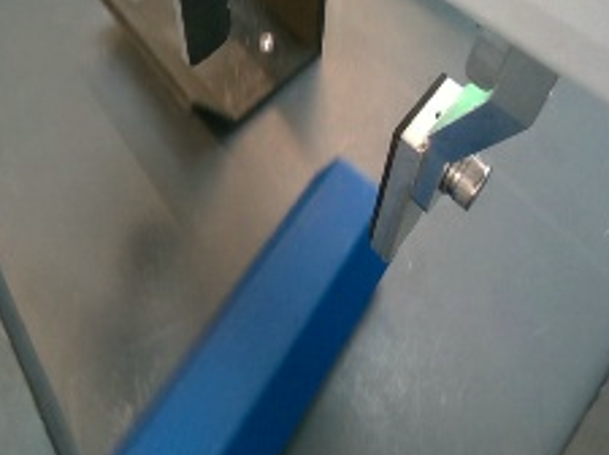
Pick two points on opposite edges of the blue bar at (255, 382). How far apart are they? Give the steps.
Actual size ≈ 4.6 cm
Edges: (201, 343), (301, 416)
Apparent size = √((301 - 201)² + (416 - 343)²) = 124 px
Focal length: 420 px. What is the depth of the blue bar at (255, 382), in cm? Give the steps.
Distance from the camera = focal length × actual size / apparent size = 420 × 4.6 / 124 = 15.6 cm
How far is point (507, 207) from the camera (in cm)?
23.8
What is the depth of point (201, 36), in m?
0.173
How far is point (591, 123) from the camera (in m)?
0.263
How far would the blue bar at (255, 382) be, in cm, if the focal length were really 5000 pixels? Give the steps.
Distance from the camera = focal length × actual size / apparent size = 5000 × 4.6 / 124 = 185.5 cm
